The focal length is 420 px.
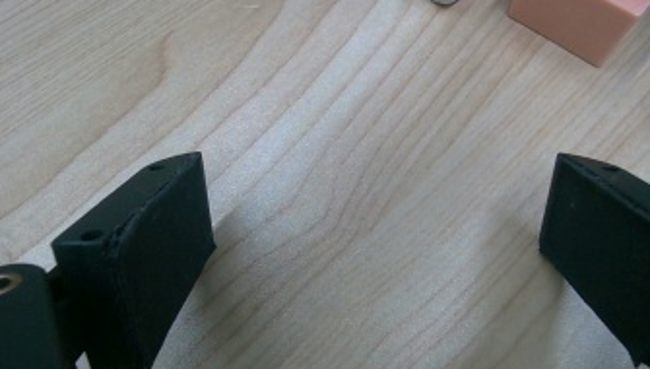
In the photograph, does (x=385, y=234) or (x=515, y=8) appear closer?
(x=385, y=234)

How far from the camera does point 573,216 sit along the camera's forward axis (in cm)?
7.6

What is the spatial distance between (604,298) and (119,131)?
0.386 feet

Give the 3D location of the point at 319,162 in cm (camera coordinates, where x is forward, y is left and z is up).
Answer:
(11.0, 0.1, 0.6)

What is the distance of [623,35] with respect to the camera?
0.112 meters

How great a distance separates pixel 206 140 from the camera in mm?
114

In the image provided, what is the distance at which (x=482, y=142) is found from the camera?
0.111 m

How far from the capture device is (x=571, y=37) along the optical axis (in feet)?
0.401

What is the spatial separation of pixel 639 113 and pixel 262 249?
11.0cm

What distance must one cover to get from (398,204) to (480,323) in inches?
1.32

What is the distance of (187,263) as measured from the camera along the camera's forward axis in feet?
0.249

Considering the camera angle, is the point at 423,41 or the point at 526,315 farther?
the point at 423,41

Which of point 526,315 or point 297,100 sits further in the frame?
point 297,100

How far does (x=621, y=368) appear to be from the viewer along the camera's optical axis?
0.285 ft

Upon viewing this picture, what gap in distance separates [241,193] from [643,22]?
0.134 m

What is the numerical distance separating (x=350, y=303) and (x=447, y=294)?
0.074 ft

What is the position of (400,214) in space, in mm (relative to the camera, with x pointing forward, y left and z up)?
(104, -19, -7)

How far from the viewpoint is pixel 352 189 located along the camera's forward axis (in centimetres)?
10.7

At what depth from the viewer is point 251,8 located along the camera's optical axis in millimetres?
133

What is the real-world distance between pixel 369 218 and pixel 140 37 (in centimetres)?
8.8

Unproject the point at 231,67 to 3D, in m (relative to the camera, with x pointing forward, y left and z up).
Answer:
(0.124, 0.027, 0.034)
